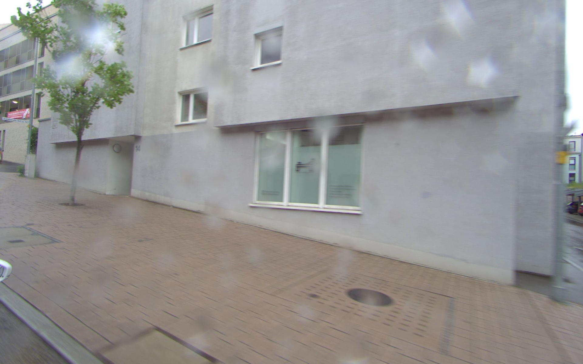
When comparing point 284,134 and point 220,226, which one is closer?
point 220,226

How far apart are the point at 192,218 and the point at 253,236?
8.13 ft

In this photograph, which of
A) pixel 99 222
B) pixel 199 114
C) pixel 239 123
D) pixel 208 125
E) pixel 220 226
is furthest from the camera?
pixel 199 114

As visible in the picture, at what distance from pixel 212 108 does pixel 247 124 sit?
1.84 metres

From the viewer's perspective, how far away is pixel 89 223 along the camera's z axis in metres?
6.74

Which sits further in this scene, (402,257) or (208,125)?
(208,125)

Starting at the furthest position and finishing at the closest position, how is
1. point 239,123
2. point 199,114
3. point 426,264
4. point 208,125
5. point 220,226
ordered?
point 199,114 > point 208,125 > point 239,123 > point 220,226 > point 426,264

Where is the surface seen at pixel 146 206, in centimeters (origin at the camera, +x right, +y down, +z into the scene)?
(-494, 53, 1014)

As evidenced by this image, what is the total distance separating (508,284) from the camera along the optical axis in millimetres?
5732

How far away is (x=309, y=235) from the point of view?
794cm

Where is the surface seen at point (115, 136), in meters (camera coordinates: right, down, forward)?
(-7.28, -2.15, 12.32)

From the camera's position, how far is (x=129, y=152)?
13.9 m

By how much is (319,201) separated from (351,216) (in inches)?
38.9

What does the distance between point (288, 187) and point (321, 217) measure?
4.38ft

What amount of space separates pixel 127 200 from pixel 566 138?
12163 millimetres

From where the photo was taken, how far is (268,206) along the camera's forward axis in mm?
8596

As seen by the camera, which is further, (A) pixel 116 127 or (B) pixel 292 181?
(A) pixel 116 127

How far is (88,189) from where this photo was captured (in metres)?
13.7

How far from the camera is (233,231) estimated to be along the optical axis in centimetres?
775

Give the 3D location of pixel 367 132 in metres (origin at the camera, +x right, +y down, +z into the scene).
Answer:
(1.83, -1.35, 7.30)

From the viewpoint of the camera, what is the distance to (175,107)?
11.0m

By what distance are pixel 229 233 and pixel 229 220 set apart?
5.54ft

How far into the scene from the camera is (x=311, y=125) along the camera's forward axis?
8.09 meters
